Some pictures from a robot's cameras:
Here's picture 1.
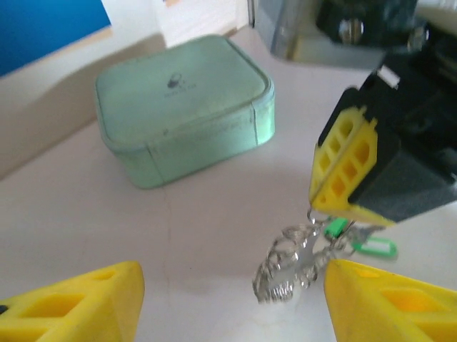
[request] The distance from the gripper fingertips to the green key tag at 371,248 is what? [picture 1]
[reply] ~29.1 centimetres
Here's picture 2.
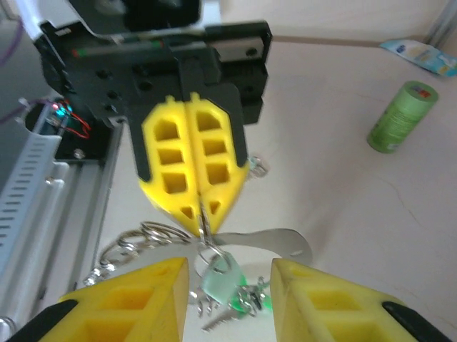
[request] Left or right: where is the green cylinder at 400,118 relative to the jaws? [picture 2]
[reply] right
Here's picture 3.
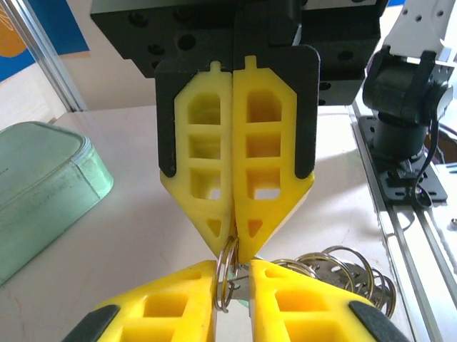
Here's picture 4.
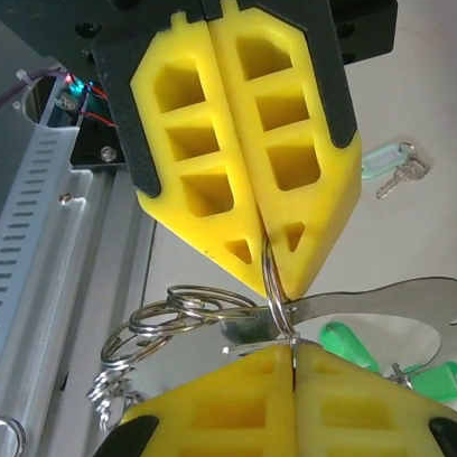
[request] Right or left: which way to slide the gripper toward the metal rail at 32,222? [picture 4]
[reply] left
